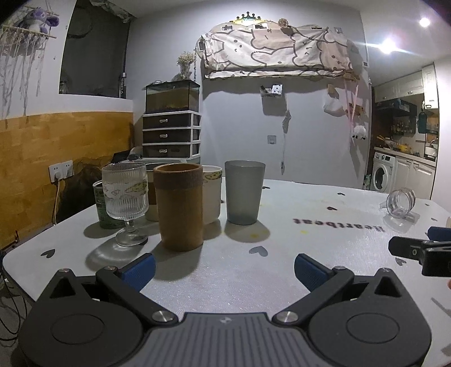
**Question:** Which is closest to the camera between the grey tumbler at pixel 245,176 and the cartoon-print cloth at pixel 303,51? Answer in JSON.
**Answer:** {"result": "grey tumbler"}

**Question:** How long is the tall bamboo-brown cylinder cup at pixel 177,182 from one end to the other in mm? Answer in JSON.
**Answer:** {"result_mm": 132}

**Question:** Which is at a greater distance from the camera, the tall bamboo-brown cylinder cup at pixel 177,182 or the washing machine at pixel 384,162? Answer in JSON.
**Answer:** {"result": "washing machine"}

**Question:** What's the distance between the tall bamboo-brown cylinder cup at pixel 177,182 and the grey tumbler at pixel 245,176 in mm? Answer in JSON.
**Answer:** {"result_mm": 132}

